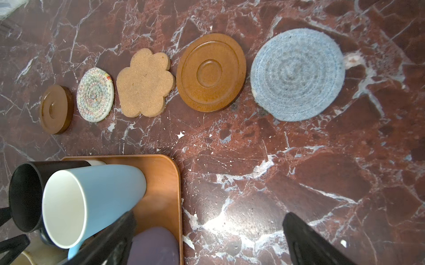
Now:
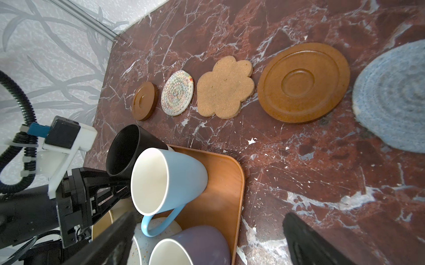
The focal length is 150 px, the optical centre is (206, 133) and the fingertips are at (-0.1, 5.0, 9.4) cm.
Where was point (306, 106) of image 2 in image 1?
[219, 94]
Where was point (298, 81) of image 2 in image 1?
[210, 72]
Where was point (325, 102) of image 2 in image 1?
[232, 89]
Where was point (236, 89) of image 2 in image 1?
[158, 84]
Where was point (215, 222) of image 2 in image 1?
[160, 221]
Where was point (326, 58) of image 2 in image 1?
[228, 48]
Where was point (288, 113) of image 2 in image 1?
[205, 103]
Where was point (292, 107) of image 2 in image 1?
[208, 96]
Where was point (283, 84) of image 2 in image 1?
[198, 75]
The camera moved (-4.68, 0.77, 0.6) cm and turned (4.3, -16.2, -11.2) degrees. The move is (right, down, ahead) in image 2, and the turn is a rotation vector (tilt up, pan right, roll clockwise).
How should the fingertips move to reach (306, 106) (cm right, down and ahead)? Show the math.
In image 1: (219, 94)
Lens distortion: small
Without the rotation = (219, 94) rotated by (-4.3, 16.2, 11.2) degrees = (270, 111)
Disparity in x = 270 − 306 = -36 px
Pixels from centre = 270 − 206 = 64 px
Depth = (focal length × move right − pixels from centre × move ahead) / disparity = (150 × (-4.68) − 64 × 0.6) / (-36) = (-702 − 38.4) / (-36) = -740.4 / (-36) = 20.6 cm
Right of the camera ≈ 13.7 cm
Down from the camera ≈ -3.5 cm
Offset = (right, down, depth) − fingertips = (13.7, -3.5, 20.6) − (-0.1, 5.0, 9.4) = (13.8, -8.5, 11.2) cm
Would closing now pinch that exact spot? no
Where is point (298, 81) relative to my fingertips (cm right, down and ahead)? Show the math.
In image 1: (210, 72)
Lens distortion: small
Without the rotation = (210, 72) rotated by (-4.3, 16.2, 11.2) degrees = (264, 88)
Disparity in x = 264 − 298 = -34 px
Pixels from centre = 264 − 206 = 58 px
Depth = (focal length × move right − pixels from centre × move ahead) / disparity = (150 × (-4.68) − 58 × 0.6) / (-34) = (-702 − 34.8) / (-34) = -736.8 / (-34) = 21.7 cm
Right of the camera ≈ 13.2 cm
Down from the camera ≈ -7.0 cm
Offset = (right, down, depth) − fingertips = (13.2, -7.0, 21.7) − (-0.1, 5.0, 9.4) = (13.3, -12.0, 12.3) cm
Would closing now pinch that exact spot? no
